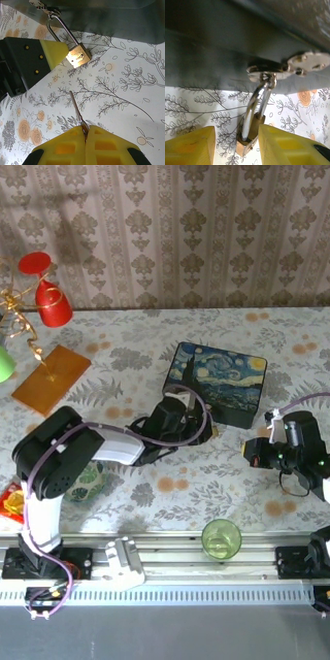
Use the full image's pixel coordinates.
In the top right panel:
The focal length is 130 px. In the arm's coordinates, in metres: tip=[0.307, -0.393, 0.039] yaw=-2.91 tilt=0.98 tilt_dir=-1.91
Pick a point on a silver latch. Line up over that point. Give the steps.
Silver latch: at (288, 67)
Where the gripper would land: (237, 131)
Offset right in the picture ≈ -0.012 m (as if seen from straight overhead; perspective puts the point's pixel right of the landing spot)
Offset up in the picture ≈ 0.027 m
Picture right, in the arm's axes = (cos(yaw), sin(yaw)) = (cos(-2.91), sin(-2.91)) = (-0.973, -0.230)
Picture up, in the arm's axes = (-sin(yaw), cos(yaw)) = (0.230, -0.973)
Move = offset right × picture right + offset up × picture up = -0.012 × (-0.973, -0.230) + 0.027 × (0.230, -0.973) = (0.018, -0.024) m
New position = tip + move = (0.307, -0.393) + (0.018, -0.024) = (0.325, -0.417) m
Length of the move = √(0.018² + (-0.024)²) = 0.030 m
Lined up to begin with (within 0.02 m)? 0.030 ≥ 0.02, so no
